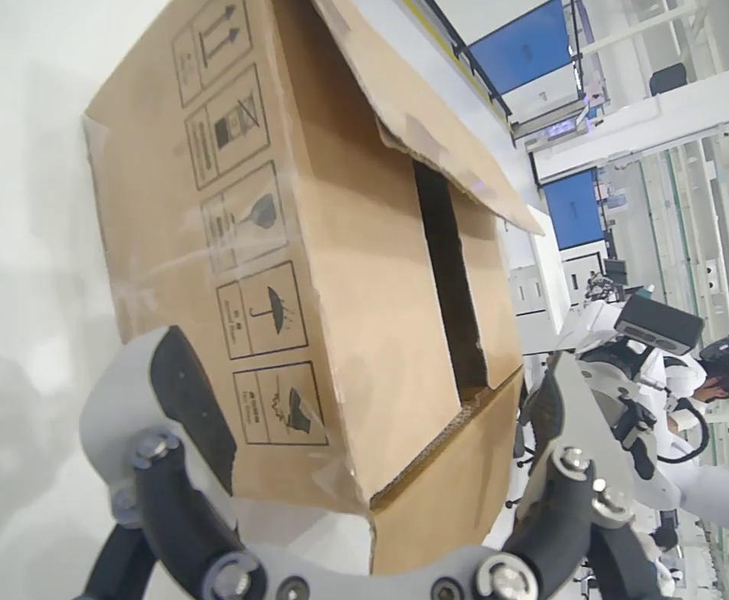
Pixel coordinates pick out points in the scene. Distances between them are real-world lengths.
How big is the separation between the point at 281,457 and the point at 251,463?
22 millimetres

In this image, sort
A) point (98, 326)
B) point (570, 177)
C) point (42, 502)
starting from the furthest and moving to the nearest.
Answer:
point (570, 177)
point (98, 326)
point (42, 502)

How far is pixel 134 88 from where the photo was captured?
0.638 feet

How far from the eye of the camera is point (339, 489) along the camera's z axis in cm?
13.5

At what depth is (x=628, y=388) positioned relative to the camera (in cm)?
35.8

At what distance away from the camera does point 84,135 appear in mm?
233

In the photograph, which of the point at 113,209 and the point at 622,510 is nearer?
the point at 622,510

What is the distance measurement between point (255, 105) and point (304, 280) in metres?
0.071

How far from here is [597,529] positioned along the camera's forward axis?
7.1 centimetres

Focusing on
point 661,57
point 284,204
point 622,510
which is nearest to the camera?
point 622,510

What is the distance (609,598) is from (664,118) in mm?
6049

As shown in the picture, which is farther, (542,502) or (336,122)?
(336,122)

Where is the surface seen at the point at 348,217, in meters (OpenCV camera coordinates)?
(-0.006, -0.035, 0.162)

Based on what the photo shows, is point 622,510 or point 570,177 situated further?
point 570,177

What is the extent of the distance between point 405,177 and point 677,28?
6.635m

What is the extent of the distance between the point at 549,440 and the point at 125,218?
9.23 inches

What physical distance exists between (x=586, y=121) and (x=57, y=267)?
6.305 metres

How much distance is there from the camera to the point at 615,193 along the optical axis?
572.3cm

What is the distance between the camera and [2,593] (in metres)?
0.147

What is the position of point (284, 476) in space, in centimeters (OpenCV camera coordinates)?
(-3.5, 7.7, 15.2)

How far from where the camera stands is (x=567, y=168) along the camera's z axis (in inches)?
212.00

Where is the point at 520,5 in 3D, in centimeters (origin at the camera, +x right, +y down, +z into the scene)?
(129.2, -246.0, 312.4)

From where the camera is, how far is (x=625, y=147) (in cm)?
477.4
